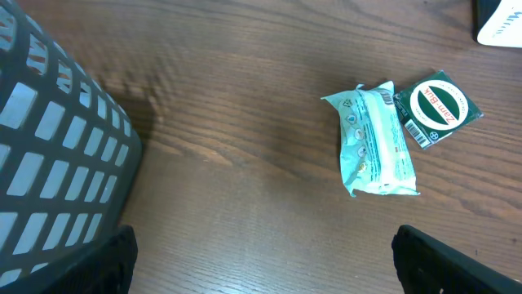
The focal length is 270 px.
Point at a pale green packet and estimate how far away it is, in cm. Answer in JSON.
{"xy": [378, 171], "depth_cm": 24.8}
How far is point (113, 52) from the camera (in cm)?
36.0
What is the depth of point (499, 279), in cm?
6.1
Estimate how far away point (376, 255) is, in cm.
26.0
